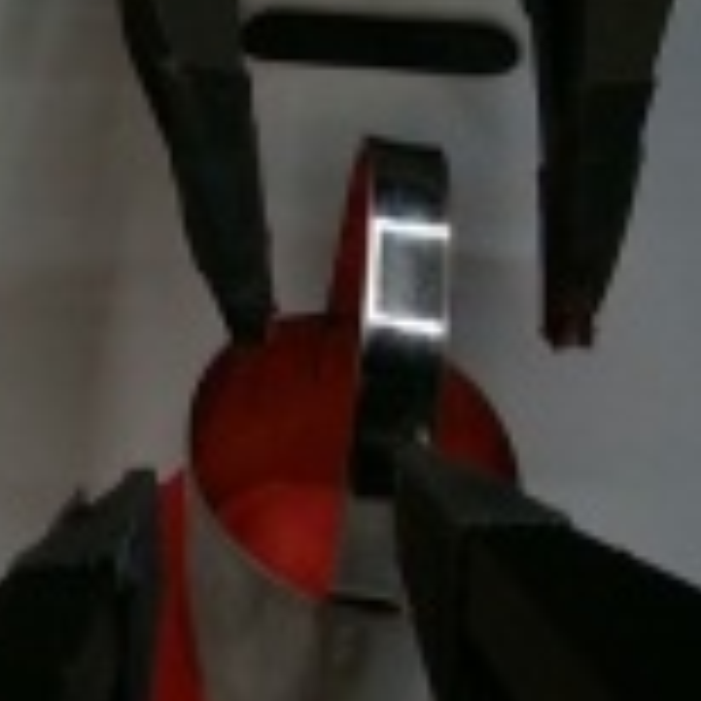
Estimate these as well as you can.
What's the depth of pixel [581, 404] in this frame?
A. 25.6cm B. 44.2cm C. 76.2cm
A.

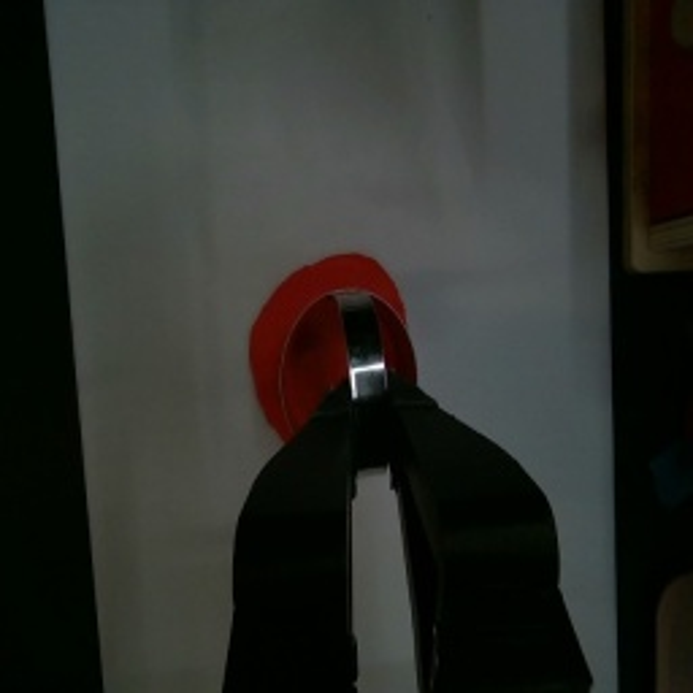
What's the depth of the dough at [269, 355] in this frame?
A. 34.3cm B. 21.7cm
B.

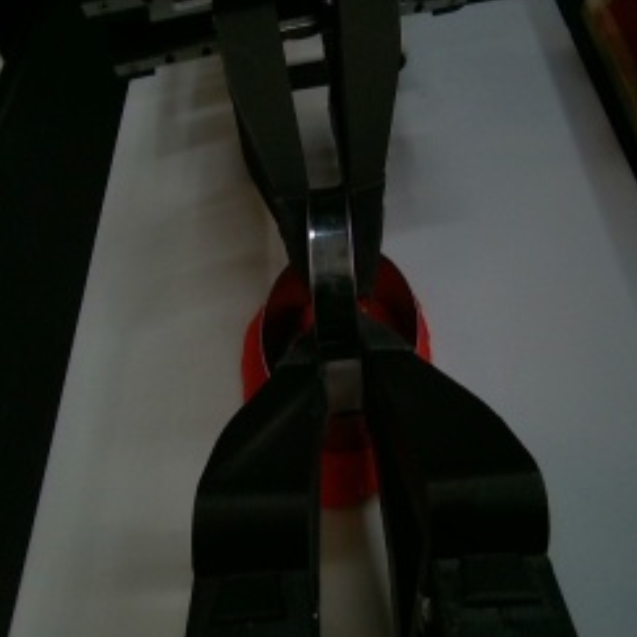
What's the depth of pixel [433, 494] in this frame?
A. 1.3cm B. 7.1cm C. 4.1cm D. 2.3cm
B.

